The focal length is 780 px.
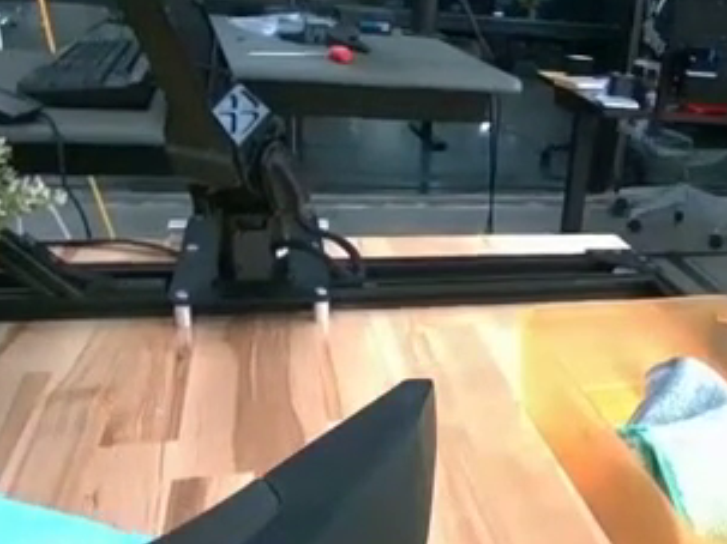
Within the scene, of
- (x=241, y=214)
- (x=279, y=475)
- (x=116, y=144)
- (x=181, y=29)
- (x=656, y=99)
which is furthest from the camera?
(x=656, y=99)

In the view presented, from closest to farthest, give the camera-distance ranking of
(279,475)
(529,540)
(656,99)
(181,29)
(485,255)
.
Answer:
(279,475), (529,540), (181,29), (485,255), (656,99)

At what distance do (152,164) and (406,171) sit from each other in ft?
9.562

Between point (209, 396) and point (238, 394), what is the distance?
0.018 m

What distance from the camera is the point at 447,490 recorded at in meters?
0.459

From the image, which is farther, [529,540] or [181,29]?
[181,29]

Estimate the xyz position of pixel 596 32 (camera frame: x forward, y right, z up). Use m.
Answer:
(3.453, 1.066, 1.109)

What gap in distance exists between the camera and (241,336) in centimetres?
64.2

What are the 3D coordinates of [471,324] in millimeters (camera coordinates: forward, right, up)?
(673, 95, -46)

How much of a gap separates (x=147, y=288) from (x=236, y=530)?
641 millimetres

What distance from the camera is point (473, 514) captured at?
0.437 meters

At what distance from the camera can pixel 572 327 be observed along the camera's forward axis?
1.783ft

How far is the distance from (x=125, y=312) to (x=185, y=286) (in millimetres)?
55

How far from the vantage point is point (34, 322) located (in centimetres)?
65.9

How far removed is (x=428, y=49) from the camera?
1273mm

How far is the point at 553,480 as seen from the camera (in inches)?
18.26

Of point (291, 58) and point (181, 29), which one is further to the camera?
point (291, 58)

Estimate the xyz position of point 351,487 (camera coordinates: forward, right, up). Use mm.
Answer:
(73, -1, -20)

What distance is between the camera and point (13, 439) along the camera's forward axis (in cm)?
51.1

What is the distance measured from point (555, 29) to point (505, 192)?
0.786 m

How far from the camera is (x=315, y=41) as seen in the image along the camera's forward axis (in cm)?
122.4

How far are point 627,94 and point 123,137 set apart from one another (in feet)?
5.968

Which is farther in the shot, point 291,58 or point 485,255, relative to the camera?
point 291,58
